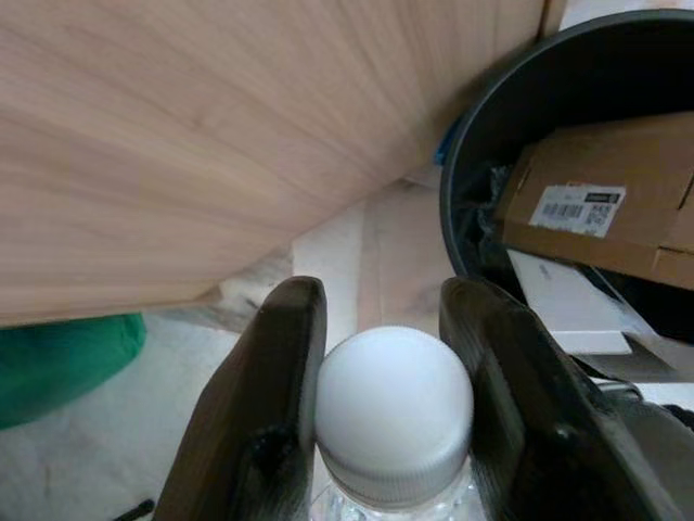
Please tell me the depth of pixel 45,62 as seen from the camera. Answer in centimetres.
20.4
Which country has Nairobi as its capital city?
Nairobi is the capital city of Kenya.
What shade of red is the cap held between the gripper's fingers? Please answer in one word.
White.
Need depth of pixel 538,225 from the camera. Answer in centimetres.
46.2
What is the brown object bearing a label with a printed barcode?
It is a cardboard box.
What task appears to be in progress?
The gripper appears to be holding a capped bottle near a bin, possibly to dispose of it.
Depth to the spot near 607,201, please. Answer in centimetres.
38.7
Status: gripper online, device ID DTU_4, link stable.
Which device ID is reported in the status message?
The device ID is DTU_4.
